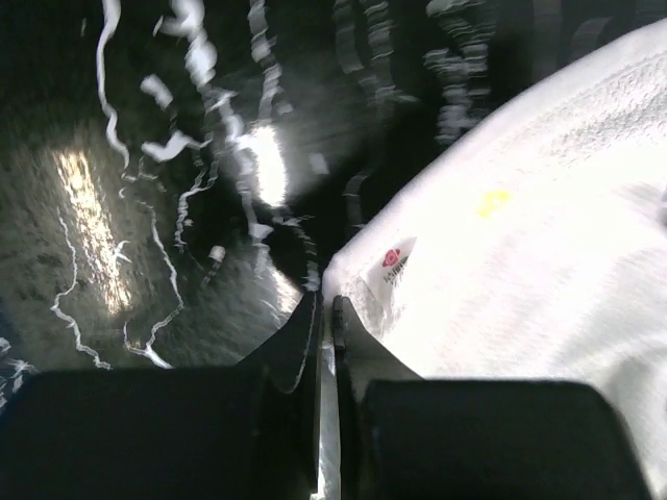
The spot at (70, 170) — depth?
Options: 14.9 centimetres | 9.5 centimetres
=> 14.9 centimetres
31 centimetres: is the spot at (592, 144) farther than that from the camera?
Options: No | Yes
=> No
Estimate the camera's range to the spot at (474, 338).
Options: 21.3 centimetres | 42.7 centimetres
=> 21.3 centimetres
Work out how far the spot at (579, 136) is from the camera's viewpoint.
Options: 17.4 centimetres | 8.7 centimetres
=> 17.4 centimetres
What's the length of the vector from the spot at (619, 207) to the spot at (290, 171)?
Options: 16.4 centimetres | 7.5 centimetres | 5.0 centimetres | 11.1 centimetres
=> 16.4 centimetres
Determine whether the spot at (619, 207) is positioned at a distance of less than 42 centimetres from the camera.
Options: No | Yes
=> Yes
